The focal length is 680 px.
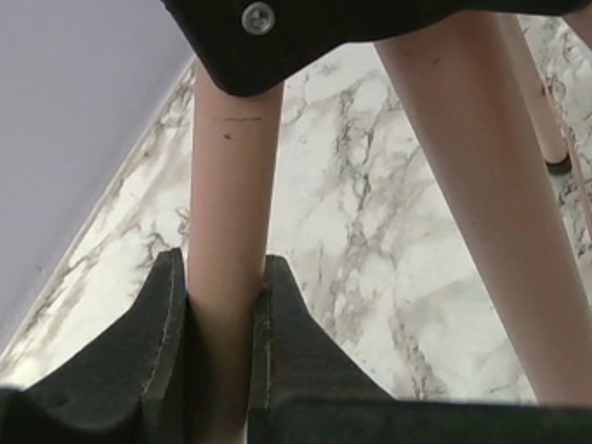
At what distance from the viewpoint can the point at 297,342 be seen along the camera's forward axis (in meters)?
0.096

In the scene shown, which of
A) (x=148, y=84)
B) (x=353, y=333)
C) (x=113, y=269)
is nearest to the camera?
(x=353, y=333)

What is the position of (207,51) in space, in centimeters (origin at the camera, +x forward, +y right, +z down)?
(9.1, -1.2, -2.3)

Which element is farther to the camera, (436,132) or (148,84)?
(148,84)

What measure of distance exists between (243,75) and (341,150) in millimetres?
383

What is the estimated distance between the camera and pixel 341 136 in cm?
48.3

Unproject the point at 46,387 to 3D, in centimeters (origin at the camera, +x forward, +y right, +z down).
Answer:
(7.8, -2.9, 1.9)

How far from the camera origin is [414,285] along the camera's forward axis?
14.75 inches

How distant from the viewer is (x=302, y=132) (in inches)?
19.80

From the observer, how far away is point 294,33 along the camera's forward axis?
90mm

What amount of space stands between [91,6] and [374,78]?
0.253 m

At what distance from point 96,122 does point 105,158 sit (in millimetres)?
32

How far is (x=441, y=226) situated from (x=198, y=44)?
318 mm

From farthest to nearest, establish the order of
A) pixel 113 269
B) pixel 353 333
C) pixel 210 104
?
1. pixel 113 269
2. pixel 353 333
3. pixel 210 104

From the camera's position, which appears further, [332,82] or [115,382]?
[332,82]

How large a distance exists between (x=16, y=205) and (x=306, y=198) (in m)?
0.225

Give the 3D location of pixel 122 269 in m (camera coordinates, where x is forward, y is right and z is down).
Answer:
(0.489, -0.126, 0.034)

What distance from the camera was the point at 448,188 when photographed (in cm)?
12.7

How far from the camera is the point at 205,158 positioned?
0.107 m

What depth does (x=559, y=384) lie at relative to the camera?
0.515 ft

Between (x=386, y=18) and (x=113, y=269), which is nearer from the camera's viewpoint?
(x=386, y=18)

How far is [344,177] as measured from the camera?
452 mm
